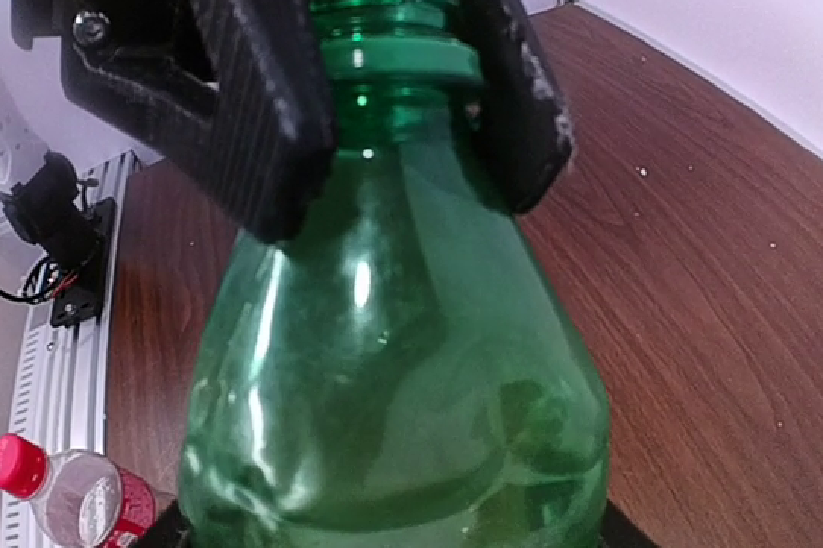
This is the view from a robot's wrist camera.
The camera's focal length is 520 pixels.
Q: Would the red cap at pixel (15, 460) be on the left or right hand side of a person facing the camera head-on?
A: Right.
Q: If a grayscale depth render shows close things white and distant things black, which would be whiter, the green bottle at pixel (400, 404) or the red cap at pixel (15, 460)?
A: The green bottle.
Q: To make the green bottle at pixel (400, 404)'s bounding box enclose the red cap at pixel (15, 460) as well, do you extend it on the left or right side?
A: Left.
